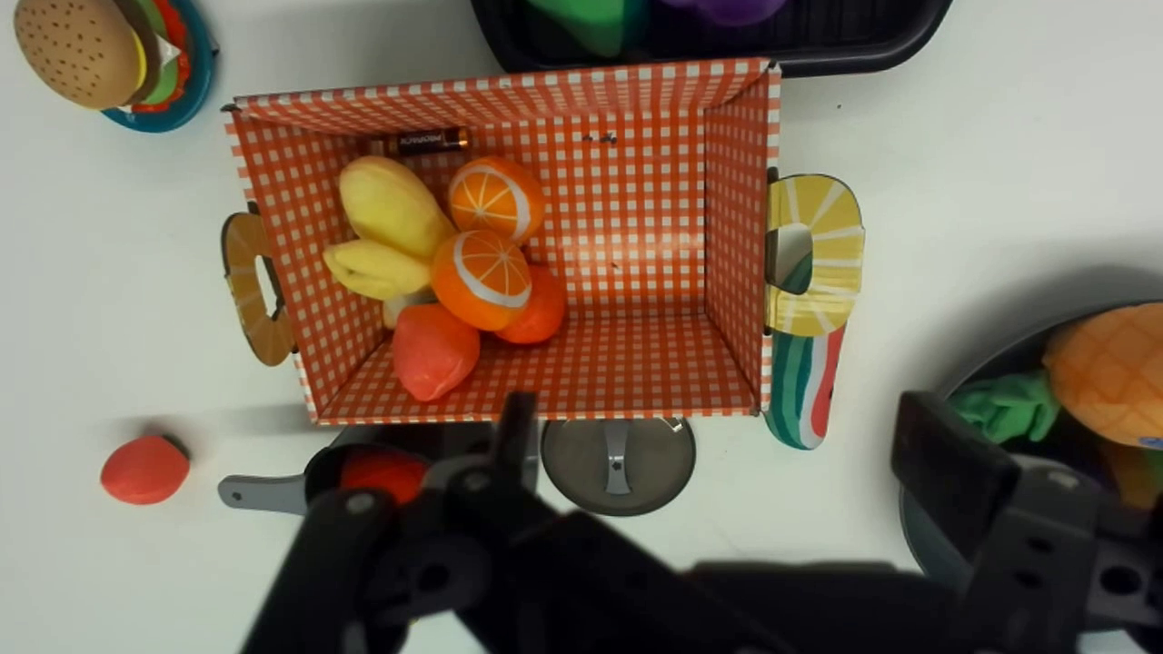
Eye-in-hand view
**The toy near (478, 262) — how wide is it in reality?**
5.5 cm

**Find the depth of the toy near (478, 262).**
35.5 cm

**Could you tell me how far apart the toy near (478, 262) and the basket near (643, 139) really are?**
13.0 cm

